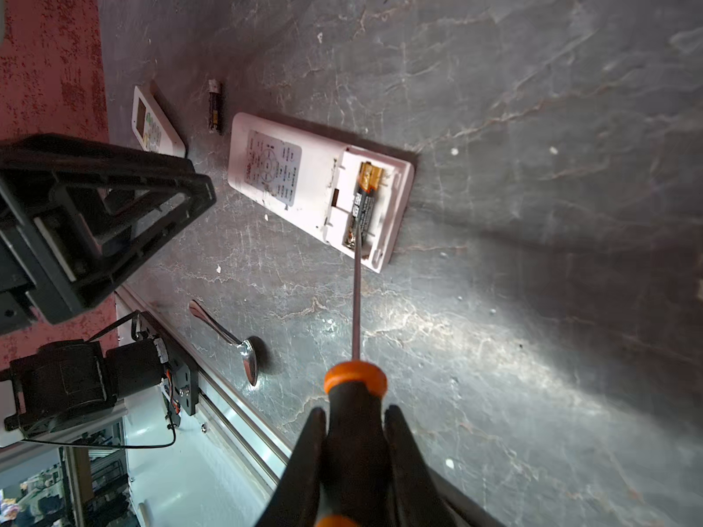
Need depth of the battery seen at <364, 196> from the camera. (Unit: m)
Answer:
0.158 metres.
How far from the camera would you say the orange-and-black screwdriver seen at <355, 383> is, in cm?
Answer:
I'd say 9.0 centimetres.
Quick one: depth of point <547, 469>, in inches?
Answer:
Approximately 5.1 inches.
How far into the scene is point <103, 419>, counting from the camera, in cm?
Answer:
The camera is 35.6 centimetres from point <103, 419>.
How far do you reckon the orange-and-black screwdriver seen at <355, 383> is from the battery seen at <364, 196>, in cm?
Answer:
About 9.6 centimetres, straight-line.
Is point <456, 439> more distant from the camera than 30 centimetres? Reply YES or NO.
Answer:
NO.
